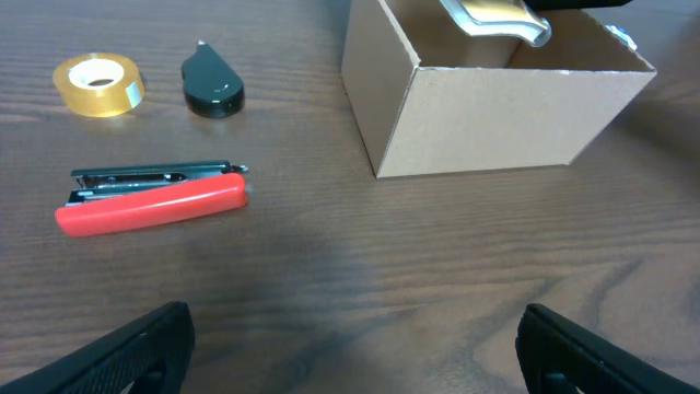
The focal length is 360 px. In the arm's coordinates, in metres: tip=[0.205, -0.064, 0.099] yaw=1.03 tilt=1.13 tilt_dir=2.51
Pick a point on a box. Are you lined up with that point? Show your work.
Box: pixel (470, 103)
Where the gripper would land if lowered straight down: below the picture
Offset right in the picture: about 0.083 m
Offset up in the picture: about 0.155 m
Picture right, in the arm's axes = (cos(yaw), sin(yaw)) = (cos(1.03), sin(1.03)) = (0.515, 0.857)
Picture up, in the arm's axes = (-sin(yaw), cos(yaw)) = (-0.857, 0.515)
Move = offset right * picture right + offset up * picture up = 0.083 * (0.515, 0.857) + 0.155 * (-0.857, 0.515) = (-0.090, 0.151) m
Goal = tip + move = (0.205, -0.064) + (-0.090, 0.151) = (0.115, 0.087) m
Length of the move = sqrt((-0.090)^2 + 0.151^2) = 0.176 m
Lined up (within 0.02 m)? 0.176 >= 0.02, so no
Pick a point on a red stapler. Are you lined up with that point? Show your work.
Red stapler: pixel (127, 197)
Where the gripper would land if lowered straight down: below the picture
Offset right in the picture: about -0.117 m
Offset up in the picture: about 0.095 m
Picture right, in the arm's axes = (cos(yaw), sin(yaw)) = (cos(1.03), sin(1.03)) = (0.515, 0.857)
Picture up, in the arm's axes = (-sin(yaw), cos(yaw)) = (-0.857, 0.515)
Move = offset right * picture right + offset up * picture up = -0.117 * (0.515, 0.857) + 0.095 * (-0.857, 0.515) = (-0.142, -0.051) m
Goal = tip + move = (0.205, -0.064) + (-0.142, -0.051) = (0.063, -0.115) m
Length of the move = sqrt((-0.142)^2 + (-0.051)^2) = 0.151 m
Lined up (within 0.02 m)? 0.151 >= 0.02, so no
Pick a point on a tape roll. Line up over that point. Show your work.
Tape roll: pixel (98, 83)
Where the gripper would land if lowered straight down: below the picture
Offset right in the picture: about -0.177 m
Offset up in the picture: about 0.200 m
Picture right, in the arm's axes = (cos(yaw), sin(yaw)) = (cos(1.03), sin(1.03)) = (0.515, 0.857)
Picture up, in the arm's axes = (-sin(yaw), cos(yaw)) = (-0.857, 0.515)
Move = offset right * picture right + offset up * picture up = -0.177 * (0.515, 0.857) + 0.200 * (-0.857, 0.515) = (-0.263, -0.049) m
Goal = tip + move = (0.205, -0.064) + (-0.263, -0.049) = (-0.058, -0.113) m
Length of the move = sqrt((-0.263)^2 + (-0.049)^2) = 0.268 m
Lined up before moving (within 0.02 m)? 0.268 >= 0.02, so no
